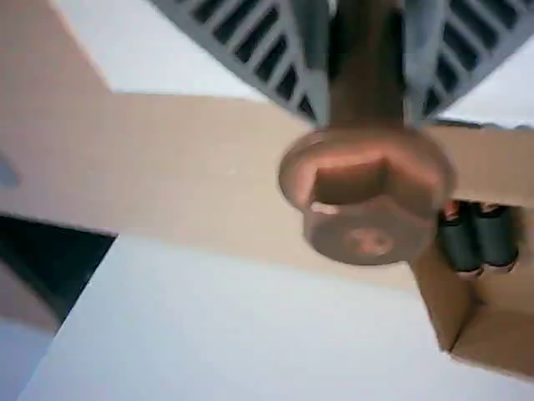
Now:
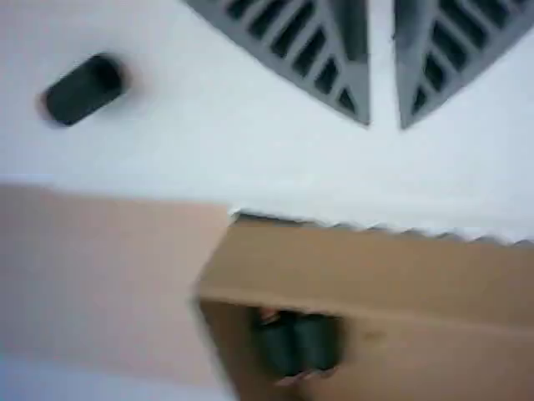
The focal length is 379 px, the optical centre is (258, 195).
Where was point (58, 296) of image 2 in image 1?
out of view
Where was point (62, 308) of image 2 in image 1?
out of view
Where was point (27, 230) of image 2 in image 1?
out of view
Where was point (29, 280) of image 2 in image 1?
out of view
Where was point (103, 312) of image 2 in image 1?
out of view
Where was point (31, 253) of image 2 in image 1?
out of view
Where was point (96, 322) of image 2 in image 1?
out of view
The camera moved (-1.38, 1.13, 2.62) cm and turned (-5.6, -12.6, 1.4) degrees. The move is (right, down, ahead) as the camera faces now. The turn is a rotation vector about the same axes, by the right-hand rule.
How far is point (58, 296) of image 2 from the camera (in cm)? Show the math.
Match in image 1: out of view, so can't triangulate
Depth by eye ≈ 20.5 cm
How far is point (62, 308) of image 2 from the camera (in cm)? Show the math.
Match in image 1: out of view, so can't triangulate
Depth by eye ≈ 20.3 cm
